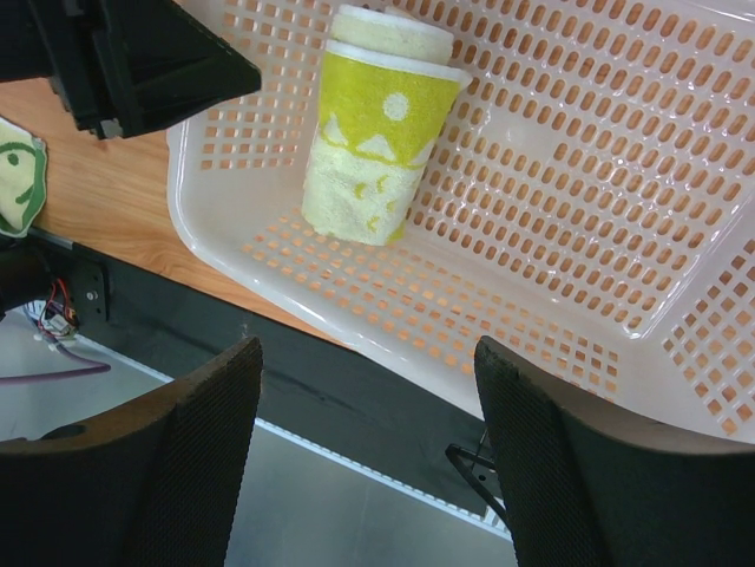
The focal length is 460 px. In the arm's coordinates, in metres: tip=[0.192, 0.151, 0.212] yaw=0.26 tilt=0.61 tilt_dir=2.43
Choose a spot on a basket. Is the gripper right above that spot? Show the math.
Basket: at (580, 233)
Spot straight below the gripper: (474, 216)
Gap right in the image ≈ 0.070 m
Gap up in the image ≈ -0.005 m
Image right, in the arm's axes = (cos(yaw), sin(yaw)) = (cos(0.26), sin(0.26)) = (0.966, 0.257)
Image up, in the arm's axes = (-sin(yaw), cos(yaw)) = (-0.257, 0.966)
Move = gap right · image right + gap up · image up = 0.070 · (0.966, 0.257) + (-0.005) · (-0.257, 0.966) = (0.069, 0.013) m
Goal = tip + move = (0.192, 0.151) + (0.069, 0.013) = (0.261, 0.164) m
Distance to move = √(0.069² + 0.013²) = 0.070 m
Lined up (within 0.02 m)? 0.070 ≥ 0.02, so no
